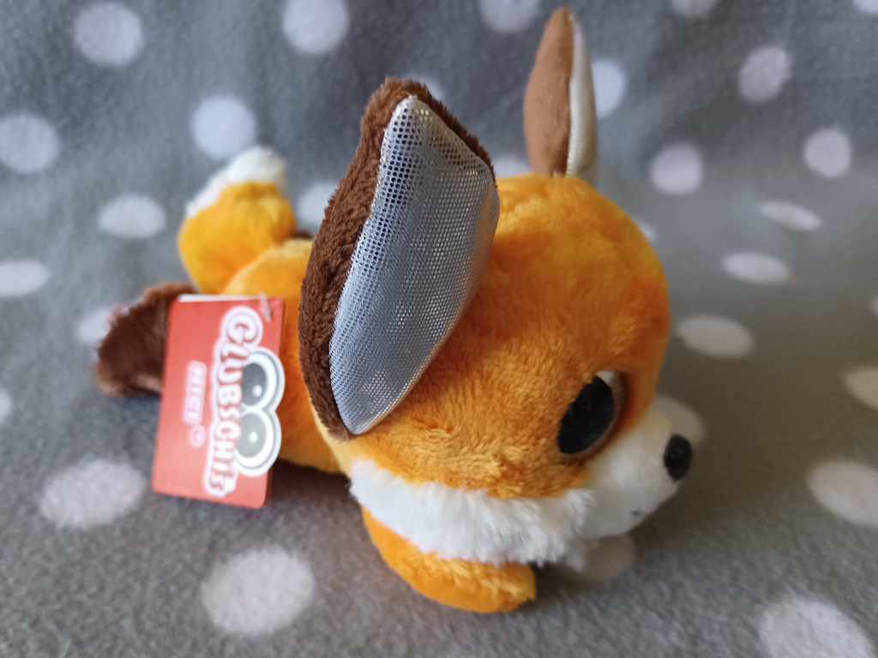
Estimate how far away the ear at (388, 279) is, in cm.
13.2
